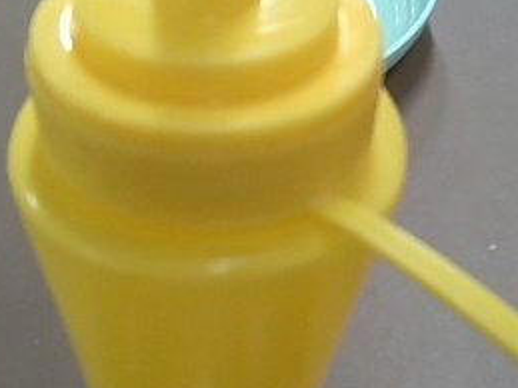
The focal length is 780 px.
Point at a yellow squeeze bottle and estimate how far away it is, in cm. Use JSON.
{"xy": [207, 101], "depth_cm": 6.4}
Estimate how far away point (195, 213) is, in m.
0.067
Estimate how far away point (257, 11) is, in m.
0.067
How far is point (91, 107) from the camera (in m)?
0.065
